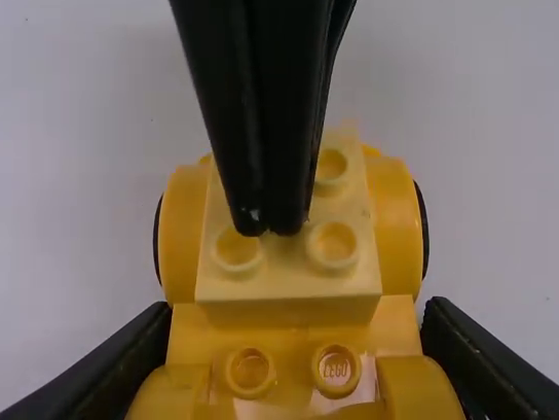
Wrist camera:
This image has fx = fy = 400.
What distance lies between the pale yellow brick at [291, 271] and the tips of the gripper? approx. 2.9 cm
